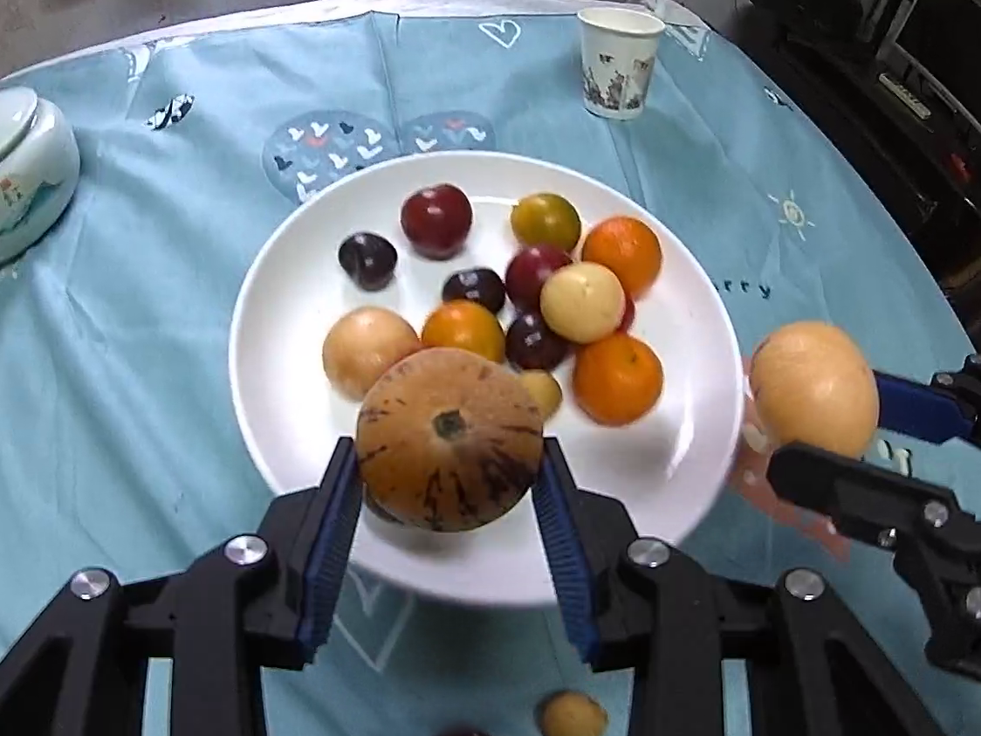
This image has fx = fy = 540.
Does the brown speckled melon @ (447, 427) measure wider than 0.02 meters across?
yes
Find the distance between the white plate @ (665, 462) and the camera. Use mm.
About 240 millimeters.
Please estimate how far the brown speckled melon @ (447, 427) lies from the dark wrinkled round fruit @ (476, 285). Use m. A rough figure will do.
Roughly 0.17 meters in a straight line.
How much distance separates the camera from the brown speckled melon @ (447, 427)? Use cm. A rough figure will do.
11 centimeters from the camera.
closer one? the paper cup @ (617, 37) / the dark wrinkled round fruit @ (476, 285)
The dark wrinkled round fruit, it seems.
